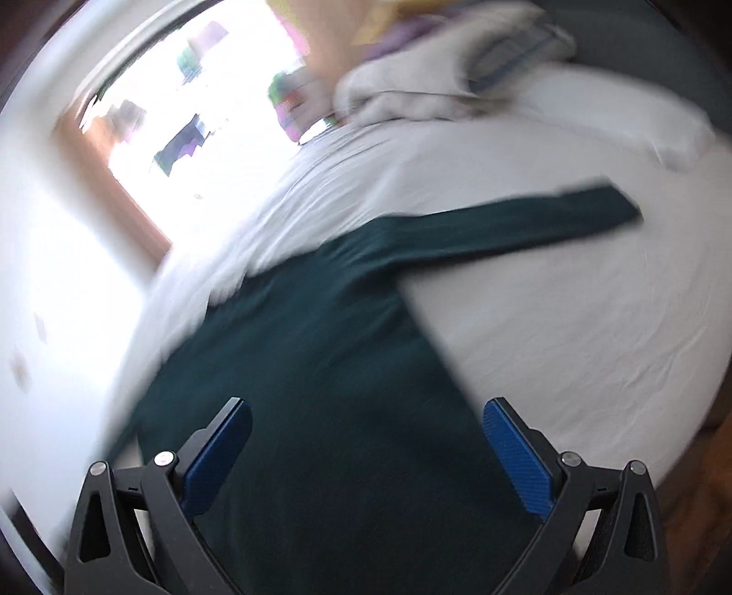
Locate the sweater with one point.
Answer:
(330, 366)

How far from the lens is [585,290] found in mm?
211

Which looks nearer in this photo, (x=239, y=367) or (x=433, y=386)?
(x=433, y=386)

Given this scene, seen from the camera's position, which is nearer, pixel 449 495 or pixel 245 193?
pixel 449 495

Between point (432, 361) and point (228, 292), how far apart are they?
1.507 ft

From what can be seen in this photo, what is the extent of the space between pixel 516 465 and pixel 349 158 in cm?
92.3

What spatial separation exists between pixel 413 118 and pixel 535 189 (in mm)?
762

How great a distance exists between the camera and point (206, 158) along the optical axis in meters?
2.133

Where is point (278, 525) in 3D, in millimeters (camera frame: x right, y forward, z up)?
(-78, 189, -190)

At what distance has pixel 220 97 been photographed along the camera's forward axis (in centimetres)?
177.5

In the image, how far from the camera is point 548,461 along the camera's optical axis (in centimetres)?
6.1

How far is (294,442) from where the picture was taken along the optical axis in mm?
242

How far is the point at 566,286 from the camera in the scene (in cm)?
22.5

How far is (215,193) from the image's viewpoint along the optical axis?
2.412 metres

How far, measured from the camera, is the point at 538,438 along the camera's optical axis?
74 millimetres

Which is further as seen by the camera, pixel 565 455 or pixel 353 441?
pixel 353 441

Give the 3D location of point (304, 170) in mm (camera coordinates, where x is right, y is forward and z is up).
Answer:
(-235, 955, 559)

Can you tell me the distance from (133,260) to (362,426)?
2.770 meters
